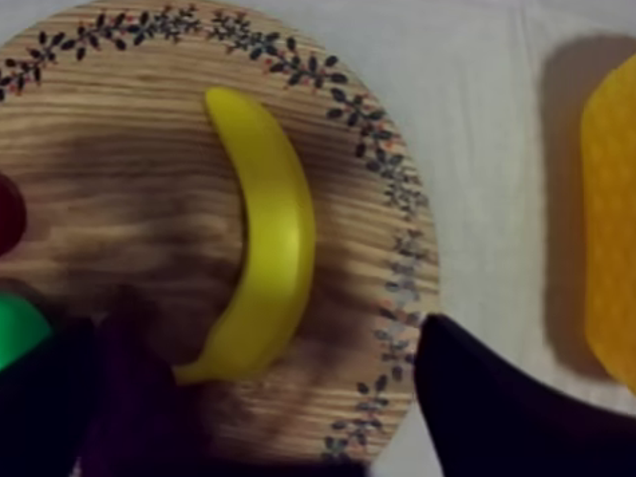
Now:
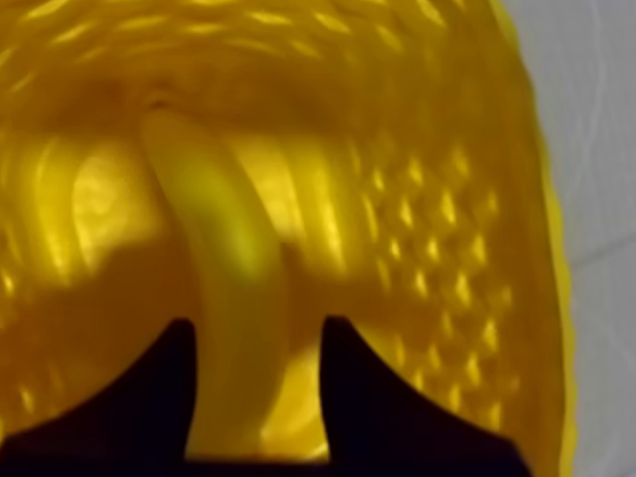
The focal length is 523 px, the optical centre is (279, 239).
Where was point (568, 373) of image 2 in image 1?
out of view
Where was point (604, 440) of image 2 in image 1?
out of view
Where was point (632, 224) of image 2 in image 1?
out of view
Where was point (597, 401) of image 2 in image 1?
out of view
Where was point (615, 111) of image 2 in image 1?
out of view
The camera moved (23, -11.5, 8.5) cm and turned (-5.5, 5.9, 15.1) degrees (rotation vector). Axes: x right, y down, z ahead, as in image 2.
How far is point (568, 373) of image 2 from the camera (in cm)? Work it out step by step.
In image 1: out of view, so can't triangulate
Depth by eye ≈ 12.6 cm
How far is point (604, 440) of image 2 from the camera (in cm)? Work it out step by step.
In image 1: out of view, so can't triangulate
Depth by eye ≈ 26.0 cm
